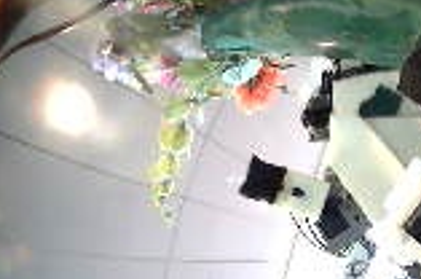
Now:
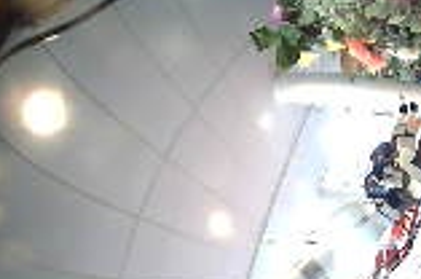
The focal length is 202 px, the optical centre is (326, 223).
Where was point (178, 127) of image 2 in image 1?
[216, 106]
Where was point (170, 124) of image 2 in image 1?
[207, 104]
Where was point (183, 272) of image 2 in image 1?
[230, 248]
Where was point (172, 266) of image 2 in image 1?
[219, 243]
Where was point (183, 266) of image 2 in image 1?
[230, 243]
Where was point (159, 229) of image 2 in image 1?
[205, 208]
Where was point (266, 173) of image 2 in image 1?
[307, 146]
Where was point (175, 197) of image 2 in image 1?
[219, 176]
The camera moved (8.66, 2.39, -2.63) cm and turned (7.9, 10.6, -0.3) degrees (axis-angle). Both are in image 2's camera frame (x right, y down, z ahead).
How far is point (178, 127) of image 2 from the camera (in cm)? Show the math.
Same point in image 1: (216, 106)
Lens distortion: too large to triangulate
Estimated depth ≈ 154.4 cm
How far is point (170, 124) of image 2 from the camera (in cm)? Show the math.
Same point in image 1: (207, 104)
Lens distortion: too large to triangulate
Estimated depth ≈ 145.1 cm
